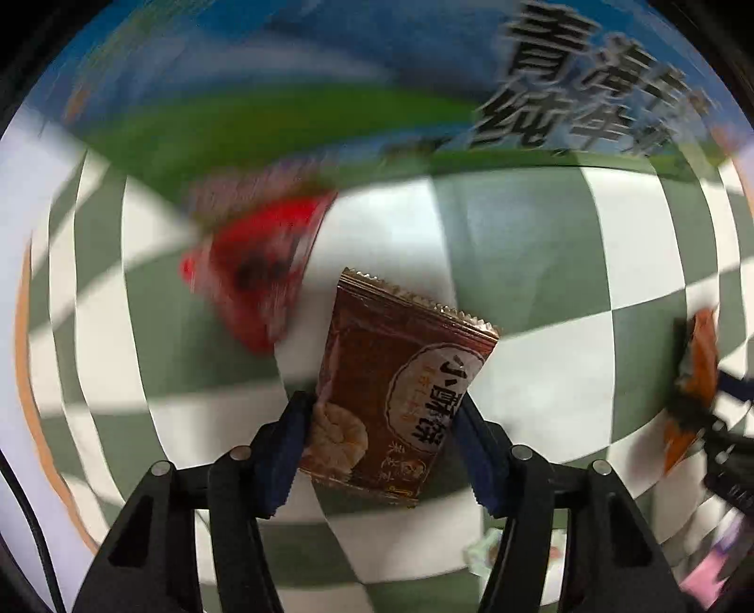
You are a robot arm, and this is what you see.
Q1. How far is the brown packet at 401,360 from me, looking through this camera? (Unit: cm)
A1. I'd say 9.2 centimeters.

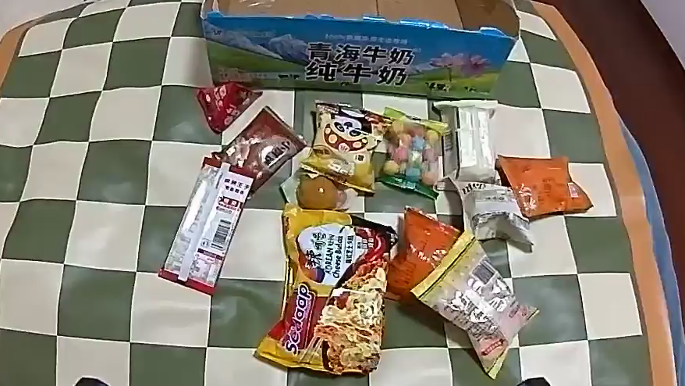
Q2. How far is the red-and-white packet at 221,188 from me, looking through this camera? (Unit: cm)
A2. I'd say 48.7 centimeters.

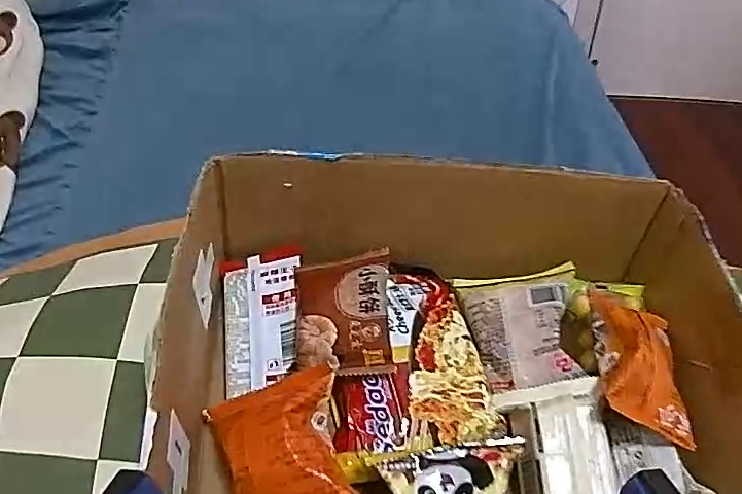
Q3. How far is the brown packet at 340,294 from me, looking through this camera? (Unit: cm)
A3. I'd say 38.9 centimeters.

